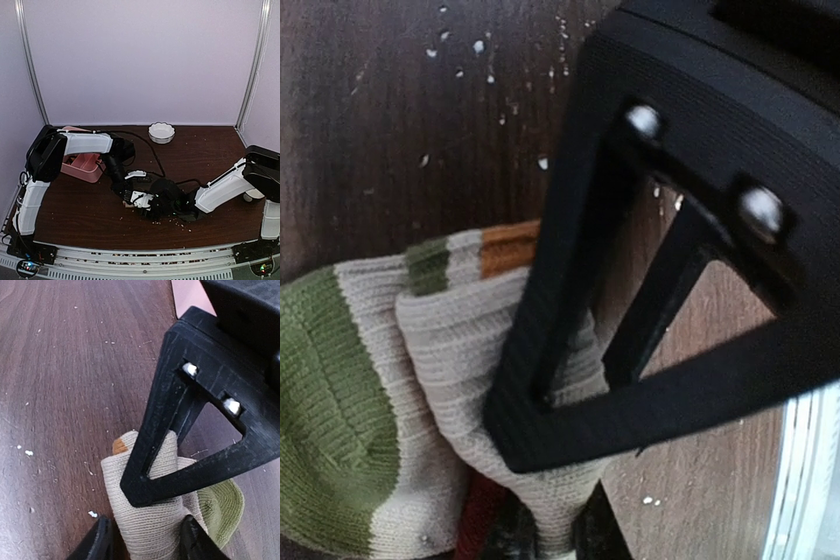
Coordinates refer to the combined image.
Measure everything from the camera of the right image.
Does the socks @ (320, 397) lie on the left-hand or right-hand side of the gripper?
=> That's left.
